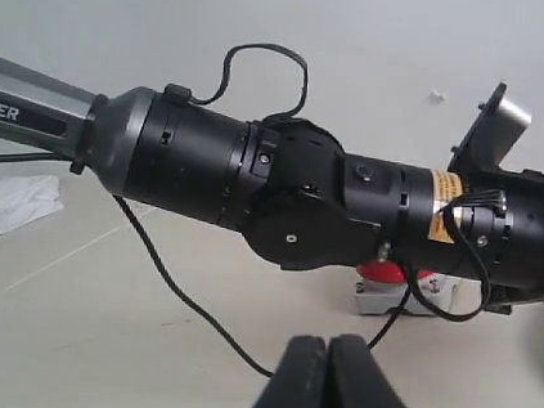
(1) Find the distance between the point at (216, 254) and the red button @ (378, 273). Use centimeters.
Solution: 31.6 cm
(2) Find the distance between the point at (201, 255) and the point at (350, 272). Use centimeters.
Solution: 23.7 cm
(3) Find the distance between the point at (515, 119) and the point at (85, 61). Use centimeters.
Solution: 83.7 cm
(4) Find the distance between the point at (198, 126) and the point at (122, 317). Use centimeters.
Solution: 44.9 cm
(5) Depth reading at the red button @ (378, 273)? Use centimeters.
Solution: 54.0 cm
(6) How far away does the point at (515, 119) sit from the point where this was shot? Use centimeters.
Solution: 34.2 cm
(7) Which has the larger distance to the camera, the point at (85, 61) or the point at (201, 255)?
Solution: the point at (85, 61)
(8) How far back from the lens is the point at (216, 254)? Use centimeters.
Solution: 81.2 cm
